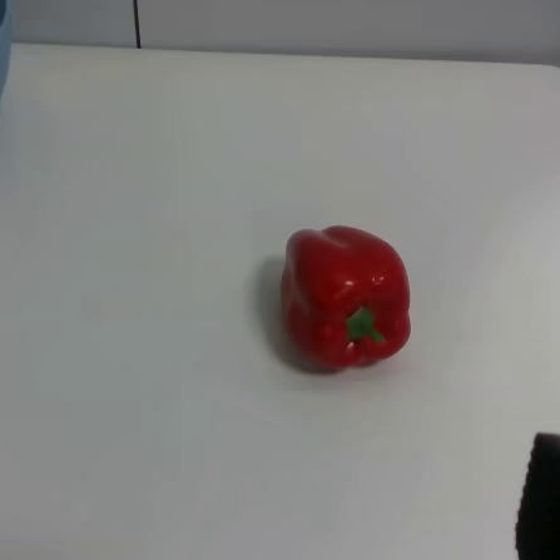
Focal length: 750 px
Can I get the width of the bell pepper in inches?
Answer: 2.9 inches
